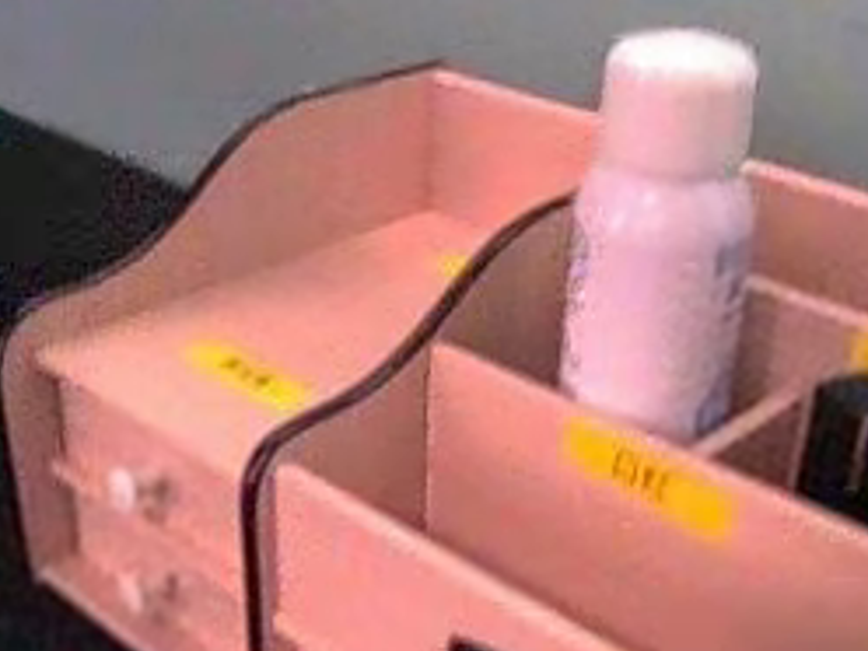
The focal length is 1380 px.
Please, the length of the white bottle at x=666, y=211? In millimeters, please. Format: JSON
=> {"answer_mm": 97}
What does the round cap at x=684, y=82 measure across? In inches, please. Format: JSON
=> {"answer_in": 1.4}
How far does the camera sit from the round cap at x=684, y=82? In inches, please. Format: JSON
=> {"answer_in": 12.2}
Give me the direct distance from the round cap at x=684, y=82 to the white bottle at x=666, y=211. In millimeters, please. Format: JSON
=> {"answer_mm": 30}
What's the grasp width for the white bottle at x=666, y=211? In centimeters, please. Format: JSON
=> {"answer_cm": 4.2}
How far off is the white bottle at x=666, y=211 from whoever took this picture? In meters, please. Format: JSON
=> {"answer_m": 0.323}
